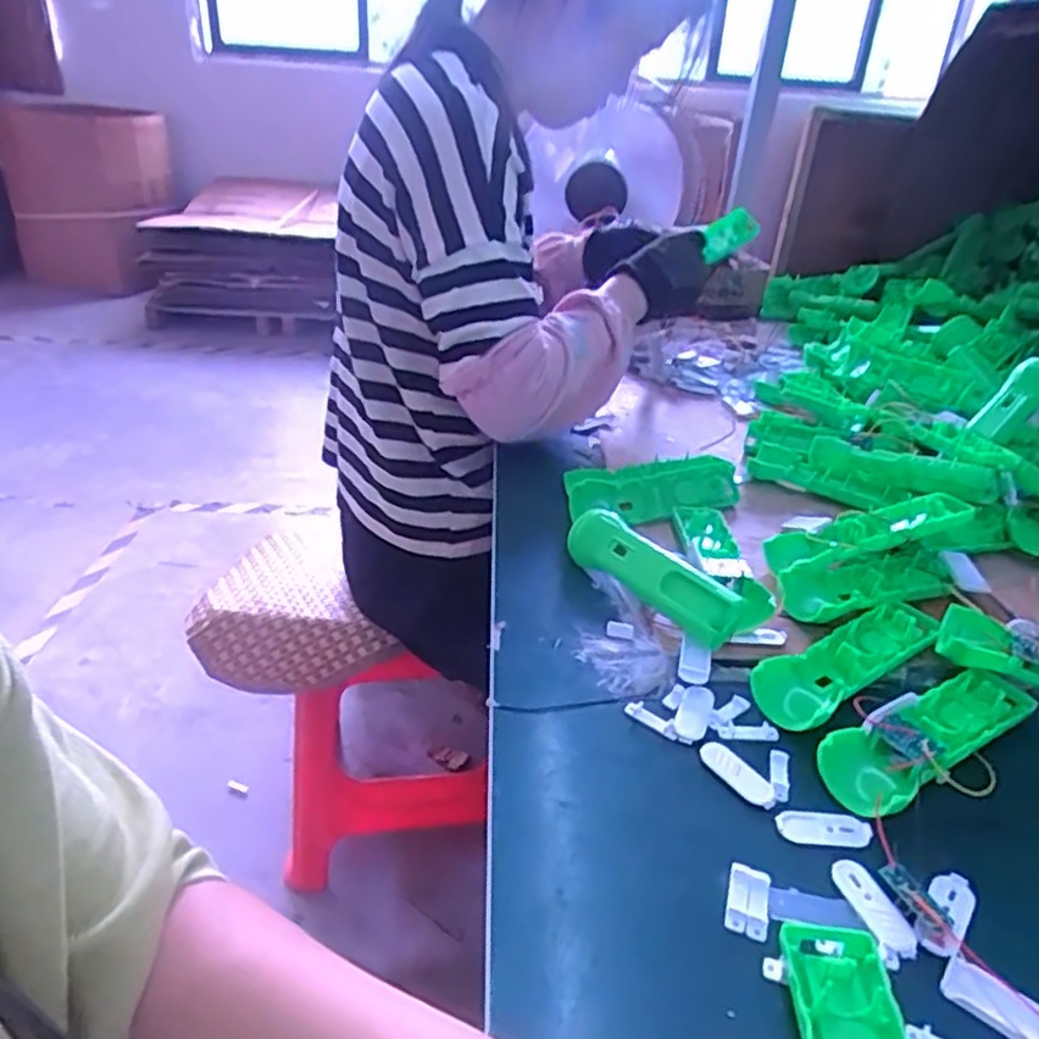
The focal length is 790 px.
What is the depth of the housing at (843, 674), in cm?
53.4
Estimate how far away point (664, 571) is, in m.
0.58
